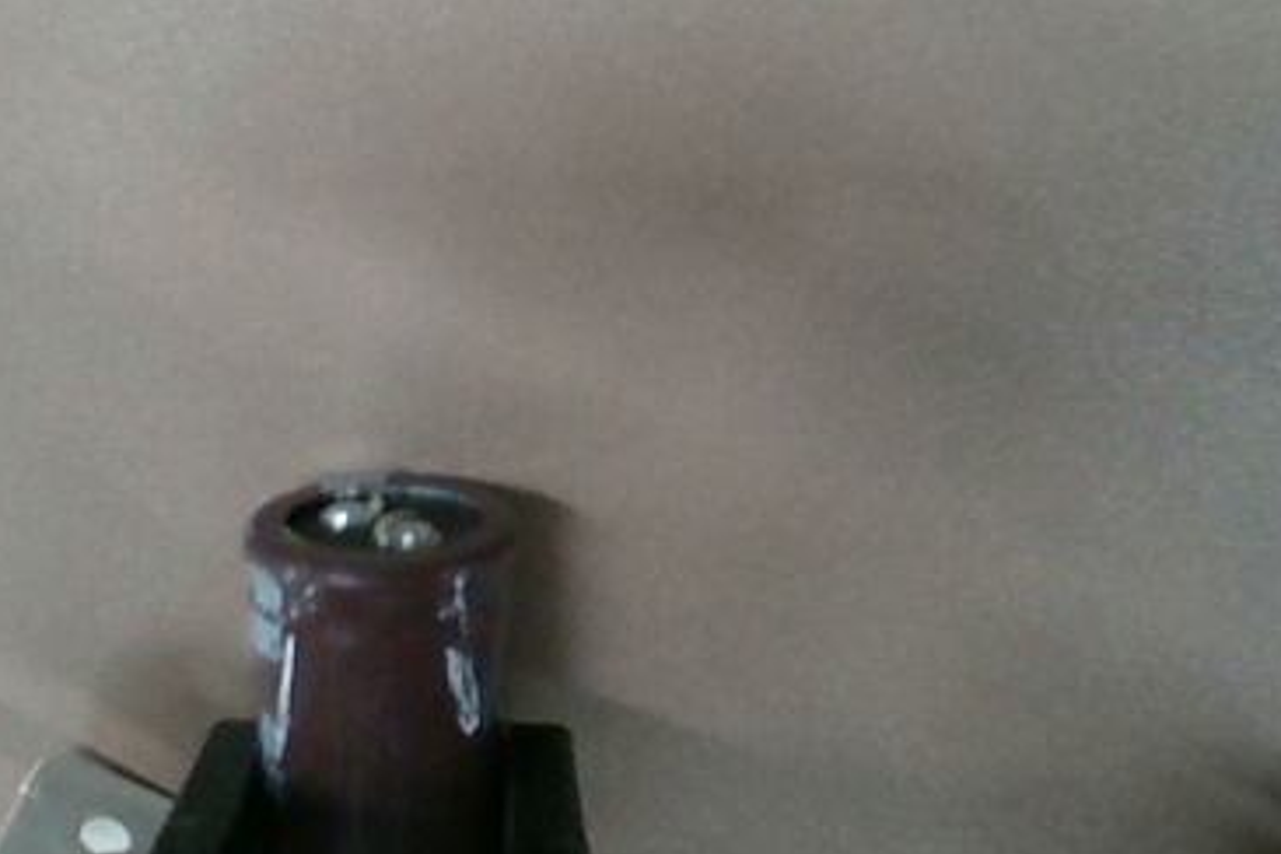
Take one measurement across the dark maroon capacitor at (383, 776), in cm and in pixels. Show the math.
Real size: about 2.5 cm
Opposite edges: (266, 783), (493, 770)
Size in pixels = sqrt((493 - 266)^2 + (783 - 770)^2) = 227 px
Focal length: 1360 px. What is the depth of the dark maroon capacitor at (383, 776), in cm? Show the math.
Distance = focal length * real size / size in pixels = 1360 * 2.5 / 227 = 15.0 cm
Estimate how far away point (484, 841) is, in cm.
14.9
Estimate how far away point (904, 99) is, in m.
0.143
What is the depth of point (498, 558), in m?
0.147
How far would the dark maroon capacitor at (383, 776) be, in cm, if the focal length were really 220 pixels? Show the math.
Distance = focal length * real size / size in pixels = 220 * 2.5 / 227 = 2.4 cm
